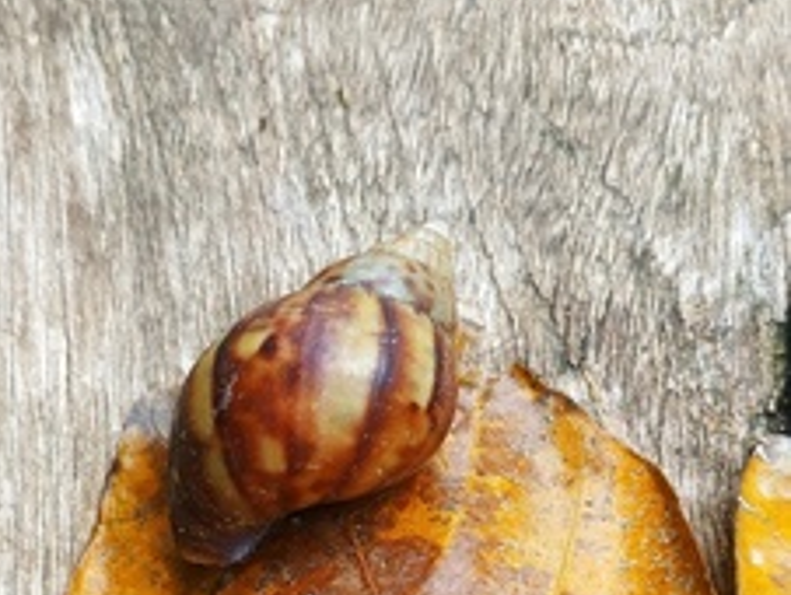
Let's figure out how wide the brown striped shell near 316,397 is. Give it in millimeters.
25 millimeters.
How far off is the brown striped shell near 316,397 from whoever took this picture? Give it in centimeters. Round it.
31 centimeters.
